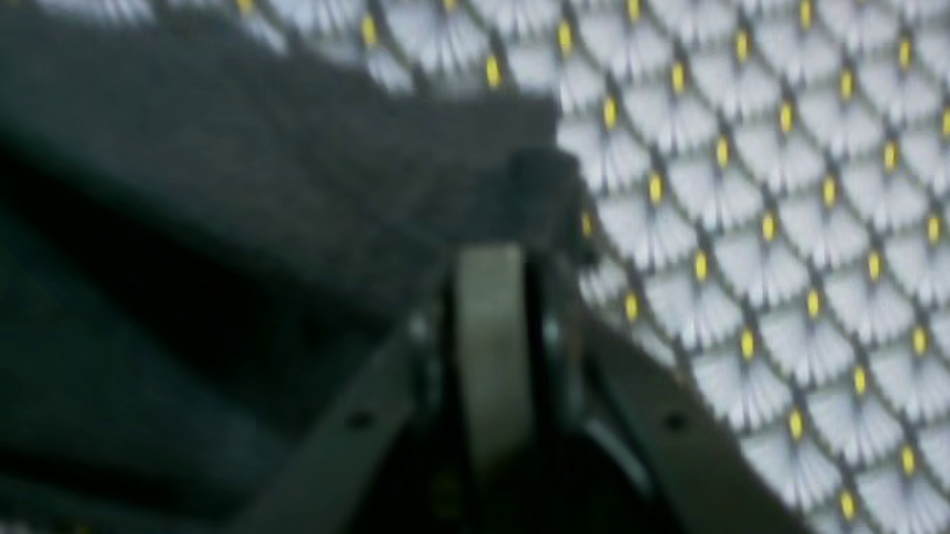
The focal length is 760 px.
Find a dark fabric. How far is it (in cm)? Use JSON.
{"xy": [40, 242], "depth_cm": 18.2}
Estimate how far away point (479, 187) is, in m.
0.21
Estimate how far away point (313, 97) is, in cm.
21.3
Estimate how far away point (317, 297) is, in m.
0.18
